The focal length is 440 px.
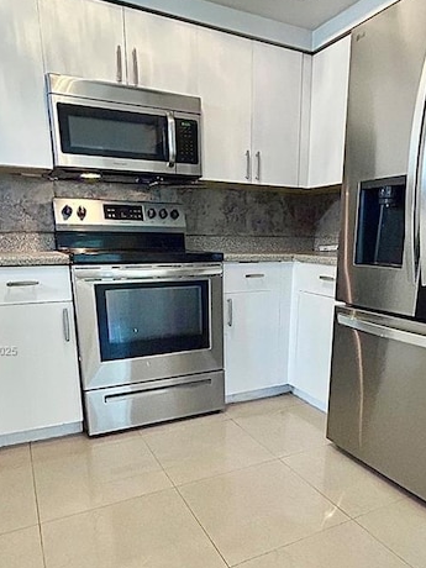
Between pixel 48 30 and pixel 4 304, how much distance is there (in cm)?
127

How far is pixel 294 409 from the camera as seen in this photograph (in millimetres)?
2574

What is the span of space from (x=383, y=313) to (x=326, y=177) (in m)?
1.27

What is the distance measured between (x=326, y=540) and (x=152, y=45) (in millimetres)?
2443

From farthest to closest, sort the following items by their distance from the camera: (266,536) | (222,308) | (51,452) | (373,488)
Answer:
(222,308) → (51,452) → (373,488) → (266,536)

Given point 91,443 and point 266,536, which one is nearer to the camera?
point 266,536

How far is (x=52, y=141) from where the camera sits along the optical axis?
2.30 m

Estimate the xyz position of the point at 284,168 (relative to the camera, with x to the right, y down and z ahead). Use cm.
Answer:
(46, -69, 287)

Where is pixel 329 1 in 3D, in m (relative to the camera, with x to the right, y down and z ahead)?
(0.63, -1.45, 2.54)

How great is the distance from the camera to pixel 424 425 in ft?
4.98

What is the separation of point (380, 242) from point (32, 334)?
1595mm

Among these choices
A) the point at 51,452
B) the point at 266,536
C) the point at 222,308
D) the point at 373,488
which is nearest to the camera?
the point at 266,536

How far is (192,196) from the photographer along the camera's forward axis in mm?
2956

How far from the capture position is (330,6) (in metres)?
2.60

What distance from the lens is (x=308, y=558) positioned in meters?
1.30

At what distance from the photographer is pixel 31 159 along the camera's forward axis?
7.55 ft

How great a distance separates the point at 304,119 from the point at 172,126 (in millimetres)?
931

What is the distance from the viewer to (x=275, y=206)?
3205 millimetres

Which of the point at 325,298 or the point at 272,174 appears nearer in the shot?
the point at 325,298

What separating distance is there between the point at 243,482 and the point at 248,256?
1.25 metres

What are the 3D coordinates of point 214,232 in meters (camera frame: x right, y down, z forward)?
(0.02, -0.31, 3.02)

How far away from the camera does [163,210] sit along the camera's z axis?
9.12 ft

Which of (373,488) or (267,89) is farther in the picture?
(267,89)
